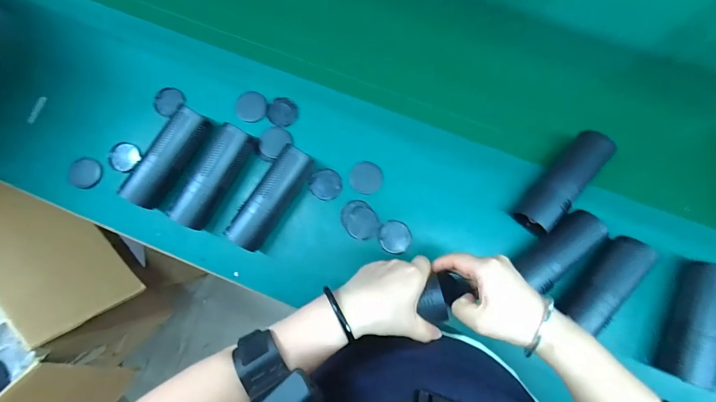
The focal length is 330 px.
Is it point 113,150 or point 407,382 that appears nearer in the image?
point 407,382

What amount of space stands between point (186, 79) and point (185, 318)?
95.9cm

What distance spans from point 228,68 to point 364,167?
0.291m

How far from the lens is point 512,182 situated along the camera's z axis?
0.500 m

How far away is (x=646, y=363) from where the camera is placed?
1.502 feet

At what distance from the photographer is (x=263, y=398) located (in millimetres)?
250

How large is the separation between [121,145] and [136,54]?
0.163 meters

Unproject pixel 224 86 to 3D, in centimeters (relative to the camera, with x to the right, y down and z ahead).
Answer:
(-22.6, -19.4, 55.6)

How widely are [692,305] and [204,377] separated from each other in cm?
60.6

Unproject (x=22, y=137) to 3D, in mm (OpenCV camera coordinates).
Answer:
(-568, -107, 556)

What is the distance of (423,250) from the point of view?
498 millimetres

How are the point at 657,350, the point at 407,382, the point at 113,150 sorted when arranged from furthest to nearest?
the point at 113,150
the point at 657,350
the point at 407,382

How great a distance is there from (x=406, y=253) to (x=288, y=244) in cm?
18.4

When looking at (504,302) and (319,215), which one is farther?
(319,215)

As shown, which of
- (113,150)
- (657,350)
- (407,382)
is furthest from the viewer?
(113,150)

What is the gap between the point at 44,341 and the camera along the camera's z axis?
48.4cm

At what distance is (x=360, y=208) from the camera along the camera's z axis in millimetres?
512

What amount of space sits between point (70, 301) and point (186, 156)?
0.312 m

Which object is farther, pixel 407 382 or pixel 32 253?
pixel 32 253

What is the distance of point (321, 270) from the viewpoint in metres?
0.509

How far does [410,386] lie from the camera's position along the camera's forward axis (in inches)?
10.78

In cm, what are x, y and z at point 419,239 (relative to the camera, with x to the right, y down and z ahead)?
(9.5, 6.0, 50.6)

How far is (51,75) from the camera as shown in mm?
573
